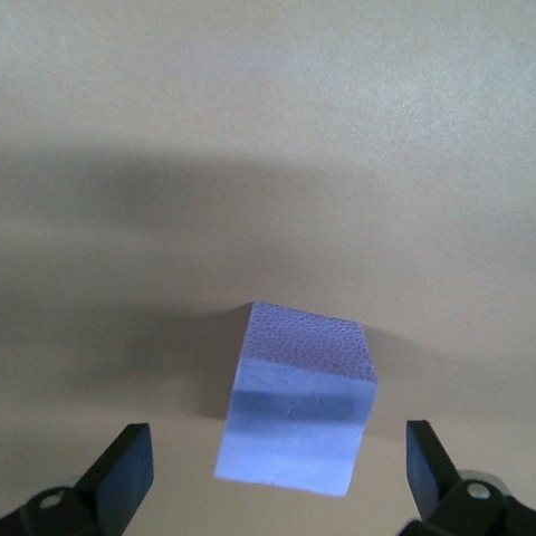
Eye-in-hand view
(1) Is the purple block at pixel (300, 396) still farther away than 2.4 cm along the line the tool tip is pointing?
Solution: no
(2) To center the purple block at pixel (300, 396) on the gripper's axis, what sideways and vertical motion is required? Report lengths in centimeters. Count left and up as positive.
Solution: (-0.8, +0.7)
